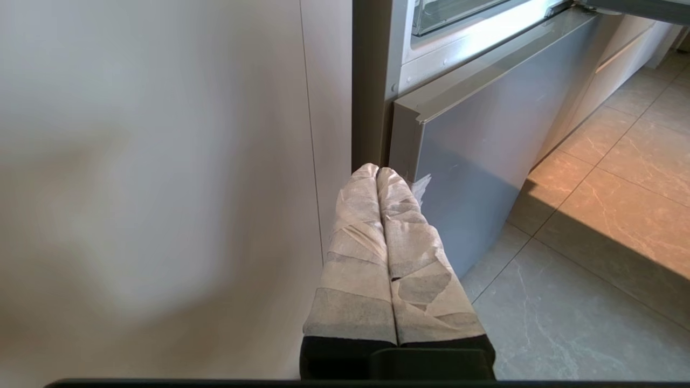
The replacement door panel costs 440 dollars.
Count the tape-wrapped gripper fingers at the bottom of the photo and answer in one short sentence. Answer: There are two tape-wrapped gripper fingers.
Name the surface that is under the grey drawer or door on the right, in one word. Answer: Floor
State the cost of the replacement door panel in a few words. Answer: 440 dollars
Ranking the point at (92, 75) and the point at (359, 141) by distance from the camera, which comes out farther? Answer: The point at (359, 141) is further away.
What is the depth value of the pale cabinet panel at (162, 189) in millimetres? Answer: Somewhere near 319 mm.
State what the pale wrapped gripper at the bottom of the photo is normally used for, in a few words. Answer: Grasping and holding objects
